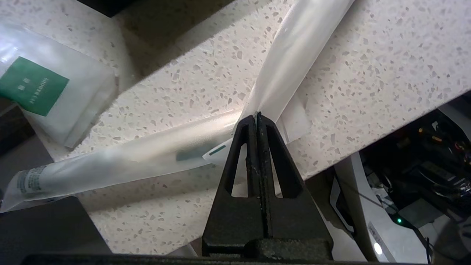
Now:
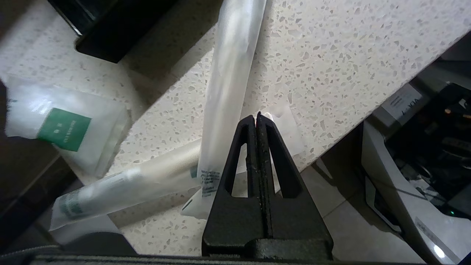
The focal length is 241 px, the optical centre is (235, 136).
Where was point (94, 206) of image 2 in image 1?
[59, 182]
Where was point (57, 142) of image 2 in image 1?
[20, 101]
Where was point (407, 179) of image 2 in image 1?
[371, 186]
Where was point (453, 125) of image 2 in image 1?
[422, 144]
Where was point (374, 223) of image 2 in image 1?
[330, 219]
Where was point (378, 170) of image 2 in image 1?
[347, 173]
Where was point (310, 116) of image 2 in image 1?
[321, 127]
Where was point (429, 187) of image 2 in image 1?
[387, 197]
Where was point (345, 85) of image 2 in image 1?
[366, 102]
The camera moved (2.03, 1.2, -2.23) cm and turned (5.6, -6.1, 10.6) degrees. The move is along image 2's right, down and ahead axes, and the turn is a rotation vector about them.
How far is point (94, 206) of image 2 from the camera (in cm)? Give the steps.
Same point in image 1: (59, 182)
Lens distortion: small
With the camera's turn undone = (59, 182) rotated by (-5.6, 6.1, -10.6) degrees = (104, 231)
Disparity in y = 231 - 206 = 25 px
Pixels from centre = 231 - 136 = 95 px
Depth = (focal length * move down - pixels from centre * move ahead) / disparity = (241 * 1.2 - 95 * (-2.23)) / 25 = (289.2 - (-211.85)) / 25 = 501.05 / 25 = 20.0 cm
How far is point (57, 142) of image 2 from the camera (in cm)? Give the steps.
Same point in image 1: (20, 101)
Lens distortion: small
With the camera's turn undone = (20, 101) rotated by (-5.6, 6.1, -10.6) degrees = (62, 161)
Disparity in y = 161 - 142 = 19 px
Pixels from centre = 161 - 136 = 25 px
Depth = (focal length * move down - pixels from centre * move ahead) / disparity = (241 * 1.2 - 25 * (-2.23)) / 19 = (289.2 - (-55.75)) / 19 = 344.95 / 19 = 18.2 cm
